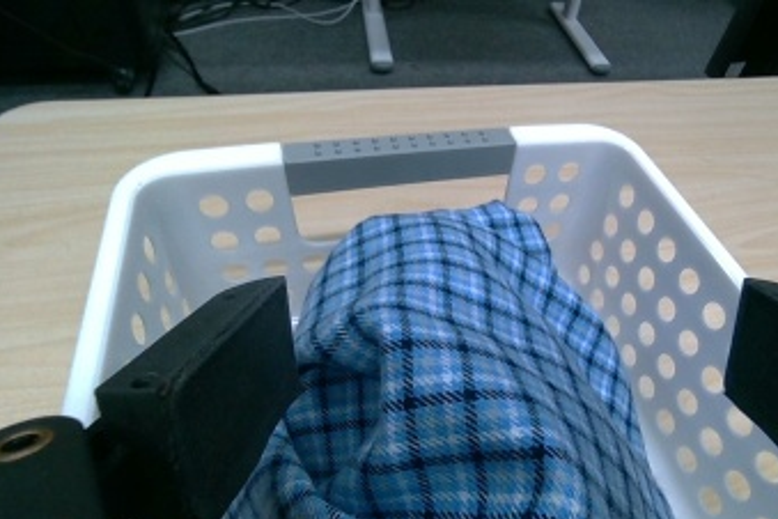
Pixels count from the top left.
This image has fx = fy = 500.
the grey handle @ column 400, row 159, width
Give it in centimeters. 1.5 cm
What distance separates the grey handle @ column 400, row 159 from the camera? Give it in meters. 0.169 m
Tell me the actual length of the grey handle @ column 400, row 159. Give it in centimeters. 7.9 cm
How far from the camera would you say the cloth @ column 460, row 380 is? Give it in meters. 0.090 m
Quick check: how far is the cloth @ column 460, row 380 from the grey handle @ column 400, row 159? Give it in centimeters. 10.0 cm
